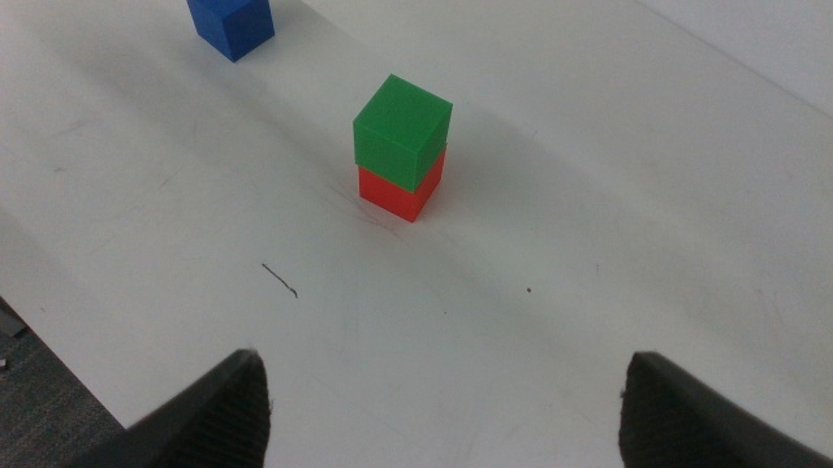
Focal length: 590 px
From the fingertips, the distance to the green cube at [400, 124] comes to 30 centimeters.
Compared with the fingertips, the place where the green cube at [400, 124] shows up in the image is higher.
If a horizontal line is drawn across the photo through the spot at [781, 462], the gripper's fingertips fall above it.
